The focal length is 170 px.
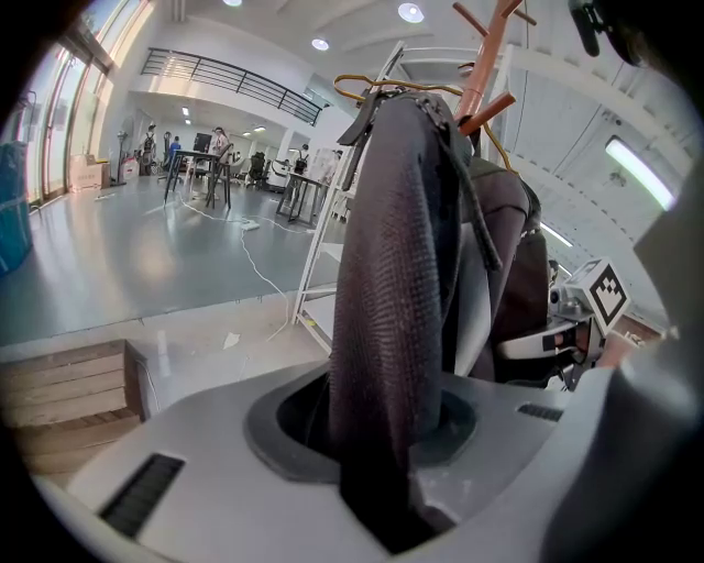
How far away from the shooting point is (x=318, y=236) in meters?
0.927

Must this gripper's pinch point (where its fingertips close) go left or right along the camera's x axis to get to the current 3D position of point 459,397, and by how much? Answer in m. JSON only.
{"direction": "right", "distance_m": 0.036}

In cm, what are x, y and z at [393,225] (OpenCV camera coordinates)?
(1.5, -2.1, 6.3)

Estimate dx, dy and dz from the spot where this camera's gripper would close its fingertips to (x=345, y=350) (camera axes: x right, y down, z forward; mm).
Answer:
(-12, -21, -36)

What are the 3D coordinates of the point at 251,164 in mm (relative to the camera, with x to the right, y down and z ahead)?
(-3214, -3605, 4046)

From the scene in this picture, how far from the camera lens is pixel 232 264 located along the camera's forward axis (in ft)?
3.591

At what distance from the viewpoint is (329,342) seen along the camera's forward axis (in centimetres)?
107.5

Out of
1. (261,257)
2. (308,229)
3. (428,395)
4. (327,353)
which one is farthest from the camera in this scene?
(308,229)

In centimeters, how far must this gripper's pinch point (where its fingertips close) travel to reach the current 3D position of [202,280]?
120.8

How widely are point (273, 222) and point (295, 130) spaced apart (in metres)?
4.504

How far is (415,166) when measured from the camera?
6.1cm

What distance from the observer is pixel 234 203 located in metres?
2.315

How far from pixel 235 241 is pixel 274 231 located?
0.622m

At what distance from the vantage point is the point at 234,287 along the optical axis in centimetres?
92.2

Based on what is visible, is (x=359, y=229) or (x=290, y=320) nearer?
(x=359, y=229)

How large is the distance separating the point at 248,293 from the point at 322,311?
1.779 feet

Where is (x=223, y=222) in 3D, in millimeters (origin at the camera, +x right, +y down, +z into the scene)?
(-1543, -678, 1602)

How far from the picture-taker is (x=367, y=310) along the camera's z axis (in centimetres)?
6.8

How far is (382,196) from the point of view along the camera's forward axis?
0.066 m

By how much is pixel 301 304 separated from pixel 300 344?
0.294 m

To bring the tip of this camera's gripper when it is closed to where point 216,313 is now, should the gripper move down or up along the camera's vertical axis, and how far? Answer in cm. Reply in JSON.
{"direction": "down", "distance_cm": 13.9}

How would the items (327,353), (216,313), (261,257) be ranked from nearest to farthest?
(216,313) → (327,353) → (261,257)

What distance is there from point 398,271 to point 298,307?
120.7 cm

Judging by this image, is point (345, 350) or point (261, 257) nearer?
point (345, 350)

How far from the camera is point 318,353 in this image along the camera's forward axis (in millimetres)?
1100

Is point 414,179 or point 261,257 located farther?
point 261,257

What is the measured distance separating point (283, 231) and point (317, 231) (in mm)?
1401
